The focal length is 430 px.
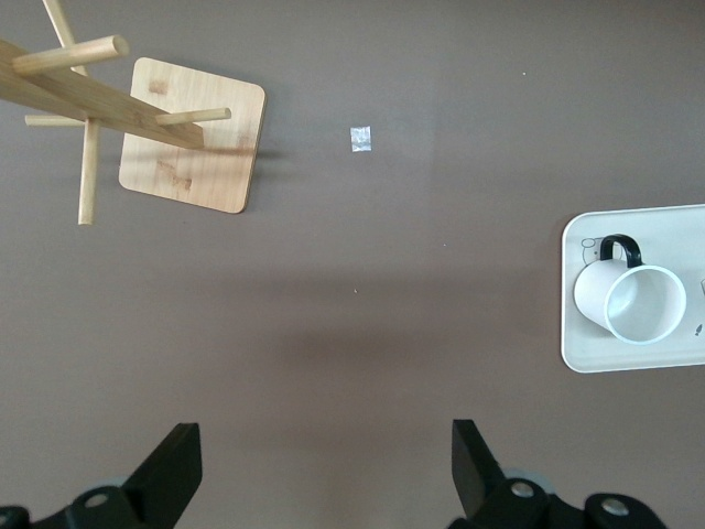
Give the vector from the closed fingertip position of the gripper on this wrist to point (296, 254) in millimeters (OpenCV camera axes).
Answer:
(-67, -82, 397)

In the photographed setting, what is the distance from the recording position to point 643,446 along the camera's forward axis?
2.002 feet

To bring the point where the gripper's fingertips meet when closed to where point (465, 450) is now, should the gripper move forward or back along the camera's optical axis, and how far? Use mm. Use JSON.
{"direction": "back", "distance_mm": 35}

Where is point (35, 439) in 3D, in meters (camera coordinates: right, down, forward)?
(-0.457, 0.242, 0.604)

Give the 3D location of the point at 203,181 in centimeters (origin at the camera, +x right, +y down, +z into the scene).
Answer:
(-19.3, -11.1, 53.7)

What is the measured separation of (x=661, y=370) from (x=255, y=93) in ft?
2.165

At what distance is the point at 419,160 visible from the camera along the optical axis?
54.2 cm

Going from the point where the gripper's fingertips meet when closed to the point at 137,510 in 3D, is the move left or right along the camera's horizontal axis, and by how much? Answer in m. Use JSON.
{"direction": "left", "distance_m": 0.046}

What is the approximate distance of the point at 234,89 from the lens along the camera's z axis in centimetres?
51.9

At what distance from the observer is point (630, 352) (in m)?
0.583

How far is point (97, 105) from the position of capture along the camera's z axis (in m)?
0.309

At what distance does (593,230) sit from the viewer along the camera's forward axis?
1.821 ft

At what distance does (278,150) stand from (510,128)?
29.5cm

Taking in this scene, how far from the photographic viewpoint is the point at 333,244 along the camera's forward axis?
559 millimetres

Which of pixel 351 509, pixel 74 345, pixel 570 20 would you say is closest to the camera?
pixel 570 20

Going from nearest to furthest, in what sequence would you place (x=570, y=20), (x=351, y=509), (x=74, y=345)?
1. (x=570, y=20)
2. (x=74, y=345)
3. (x=351, y=509)

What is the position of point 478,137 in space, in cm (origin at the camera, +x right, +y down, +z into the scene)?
(15.5, -16.7, 53.7)

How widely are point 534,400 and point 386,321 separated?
0.790 feet

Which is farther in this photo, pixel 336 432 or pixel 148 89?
pixel 336 432

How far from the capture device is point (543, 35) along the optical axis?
518 mm

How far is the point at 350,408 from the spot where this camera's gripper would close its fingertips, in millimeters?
453

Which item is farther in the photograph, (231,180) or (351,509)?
(351,509)

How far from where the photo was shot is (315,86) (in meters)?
0.526

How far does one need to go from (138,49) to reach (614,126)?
60.0 cm

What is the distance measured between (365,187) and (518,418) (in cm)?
38.7

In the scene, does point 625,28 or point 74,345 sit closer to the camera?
point 625,28

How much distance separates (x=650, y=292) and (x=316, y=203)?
1.451 feet
